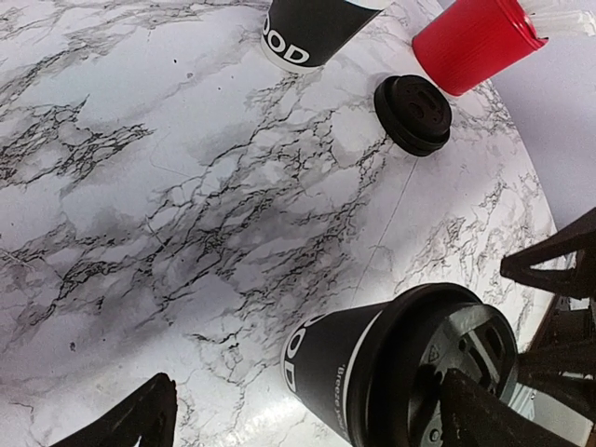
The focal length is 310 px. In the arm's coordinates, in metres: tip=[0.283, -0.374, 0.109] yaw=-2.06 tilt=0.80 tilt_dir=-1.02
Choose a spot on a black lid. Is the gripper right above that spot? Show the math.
Black lid: pixel (413, 109)
Going straight down, the gripper lands at: (232, 352)
Offset right in the picture ≈ 0.154 m
Offset up in the picture ≈ 0.202 m
Picture right, in the arm's axes = (cos(yaw), sin(yaw)) = (cos(-2.06), sin(-2.06)) = (-0.470, -0.883)
Picture up, in the arm's axes = (-sin(yaw), cos(yaw)) = (0.883, -0.470)
Move = offset right * picture right + offset up * picture up = 0.154 * (-0.470, -0.883) + 0.202 * (0.883, -0.470) = (0.106, -0.231) m
Target = tip + move = (0.283, -0.374) + (0.106, -0.231) = (0.389, -0.605) m
Length of the move = sqrt(0.106^2 + (-0.231)^2) = 0.254 m
Lined up (within 0.02 m)? 0.254 >= 0.02, so no
